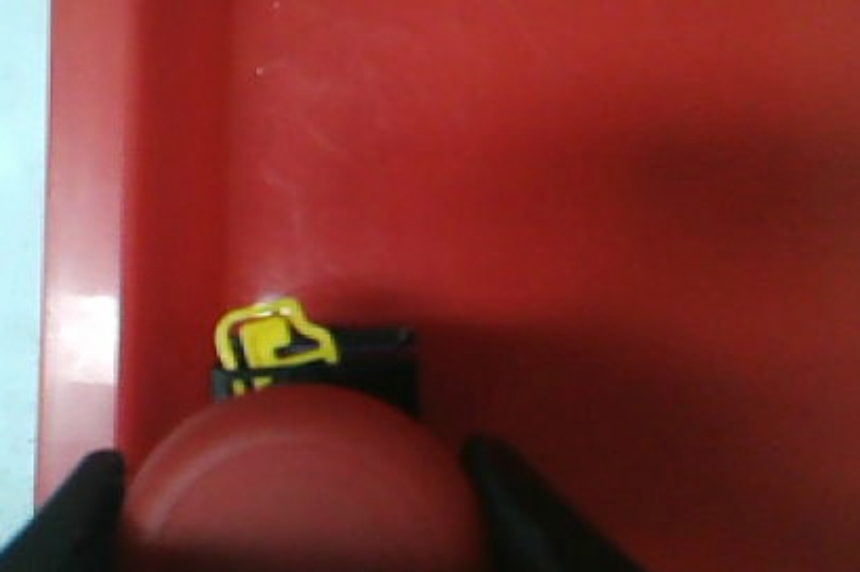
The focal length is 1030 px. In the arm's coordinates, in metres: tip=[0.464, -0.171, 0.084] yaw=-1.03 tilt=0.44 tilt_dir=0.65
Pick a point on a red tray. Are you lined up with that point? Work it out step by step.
Red tray: at (560, 68)
Where the gripper would land: (316, 529)
Gap right in the picture ≈ 0.040 m
Gap up in the picture ≈ 0.065 m
Picture right, in the arm's axes = (cos(yaw), sin(yaw)) = (cos(-1.03), sin(-1.03)) = (0.515, -0.857)
Picture up, in the arm's axes = (-sin(yaw), cos(yaw)) = (0.857, 0.515)
Move = gap right * picture right + gap up * picture up = 0.040 * (0.515, -0.857) + 0.065 * (0.857, 0.515) = (0.076, -0.001) m
New position = tip + move = (0.464, -0.171) + (0.076, -0.001) = (0.540, -0.172) m
Distance to move = sqrt(0.076^2 + (-0.001)^2) = 0.076 m
Lined up (within 0.02 m)? 0.076 >= 0.02, so no
